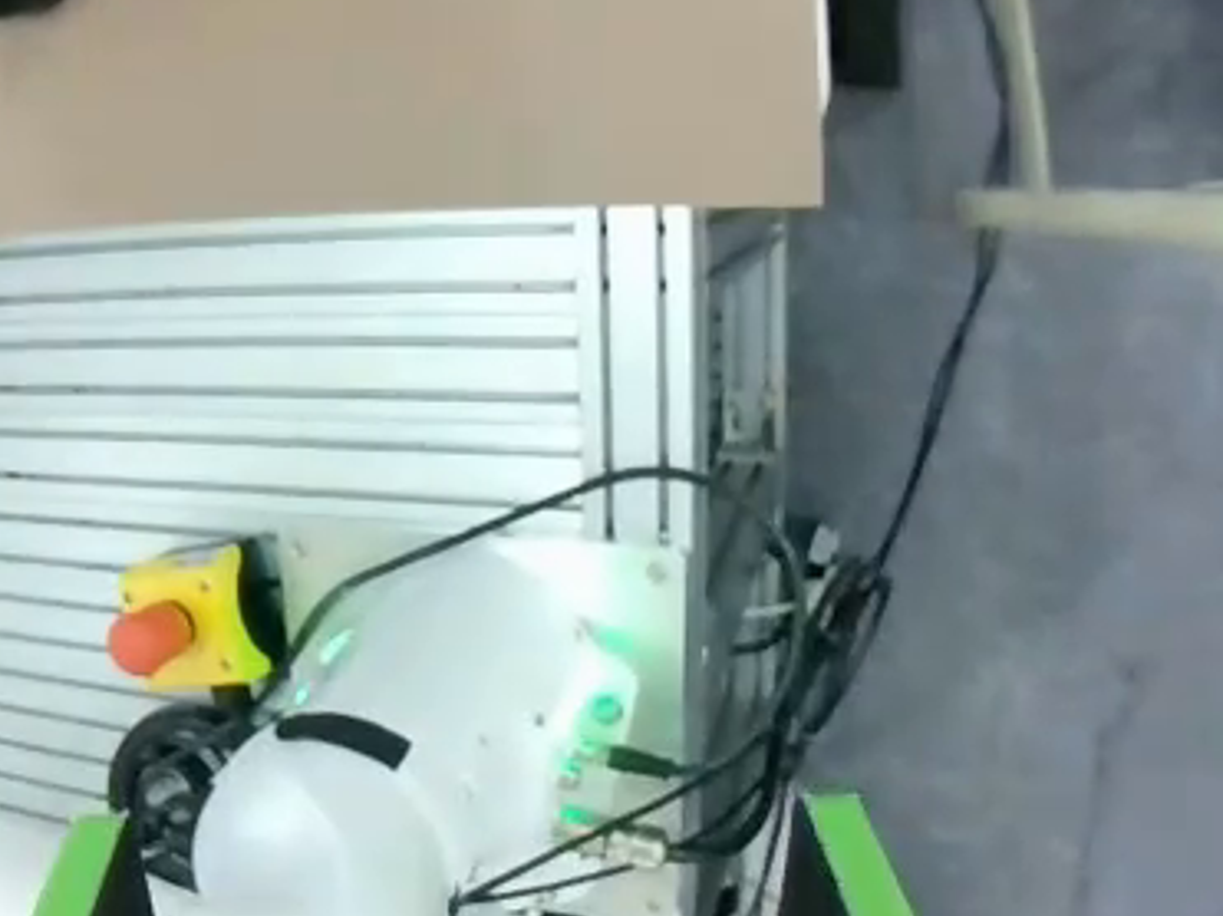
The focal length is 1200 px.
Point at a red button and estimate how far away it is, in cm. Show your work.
Location: (153, 634)
Opposite edges: (115, 660), (184, 609)
Apparent size = sqrt((184 - 115)**2 + (660 - 609)**2) = 86 px
True size ~ 4.9 cm
Distance = focal length * true size / apparent size = 1200 * 4.9 / 86 = 68.4 cm
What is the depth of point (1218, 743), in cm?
124.1
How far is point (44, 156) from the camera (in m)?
0.549
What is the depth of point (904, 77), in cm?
118.1
